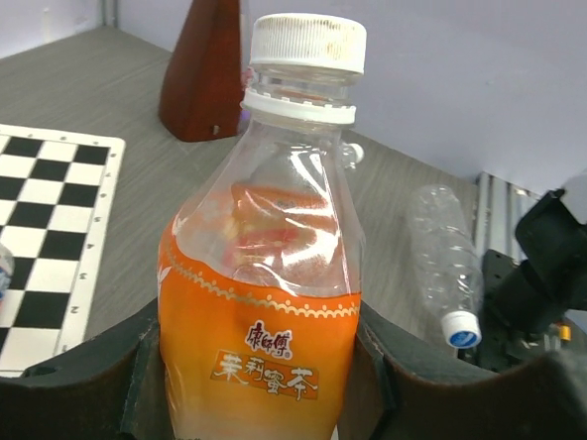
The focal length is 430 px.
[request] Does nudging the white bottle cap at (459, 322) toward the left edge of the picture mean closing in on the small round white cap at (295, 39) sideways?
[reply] yes
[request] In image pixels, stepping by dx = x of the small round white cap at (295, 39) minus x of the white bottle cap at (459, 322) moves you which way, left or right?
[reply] left
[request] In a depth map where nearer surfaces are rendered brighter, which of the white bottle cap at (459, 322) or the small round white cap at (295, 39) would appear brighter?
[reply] the small round white cap
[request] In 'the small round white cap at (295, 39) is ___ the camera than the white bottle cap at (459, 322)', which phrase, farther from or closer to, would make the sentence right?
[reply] closer to
